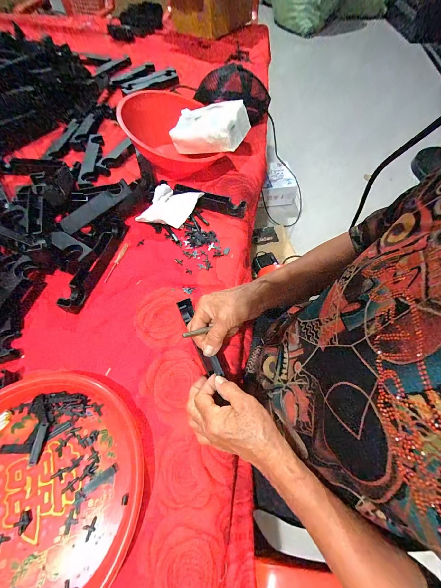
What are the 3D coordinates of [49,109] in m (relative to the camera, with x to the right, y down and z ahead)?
(-0.479, -0.517, 0.685)

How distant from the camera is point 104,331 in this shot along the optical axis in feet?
1.305

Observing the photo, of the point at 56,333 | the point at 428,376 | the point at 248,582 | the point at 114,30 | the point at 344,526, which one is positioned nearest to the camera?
the point at 428,376

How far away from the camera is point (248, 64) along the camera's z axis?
90.4 cm

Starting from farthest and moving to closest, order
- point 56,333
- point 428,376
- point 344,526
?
point 56,333 > point 344,526 > point 428,376

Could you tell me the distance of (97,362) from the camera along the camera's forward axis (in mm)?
370

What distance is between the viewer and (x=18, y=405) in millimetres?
331

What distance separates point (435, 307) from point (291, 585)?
0.338 metres

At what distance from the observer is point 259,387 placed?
374mm

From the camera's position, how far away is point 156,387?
0.354 m

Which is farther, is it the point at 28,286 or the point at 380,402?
the point at 28,286

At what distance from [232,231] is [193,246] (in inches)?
3.61

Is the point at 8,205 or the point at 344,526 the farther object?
the point at 8,205

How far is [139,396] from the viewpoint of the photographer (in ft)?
1.136

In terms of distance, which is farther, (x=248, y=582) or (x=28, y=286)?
(x=28, y=286)

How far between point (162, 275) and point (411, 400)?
1.259 ft

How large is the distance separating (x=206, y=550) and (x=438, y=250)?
367 mm

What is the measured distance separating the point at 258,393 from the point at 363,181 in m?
1.642

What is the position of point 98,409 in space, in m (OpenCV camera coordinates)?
(-0.166, 0.158, 0.334)

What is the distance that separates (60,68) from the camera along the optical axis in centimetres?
63.1

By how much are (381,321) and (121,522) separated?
0.340 meters

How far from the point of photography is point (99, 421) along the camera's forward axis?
325 mm

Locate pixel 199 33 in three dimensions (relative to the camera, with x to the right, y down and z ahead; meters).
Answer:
(-0.090, -1.091, 1.023)
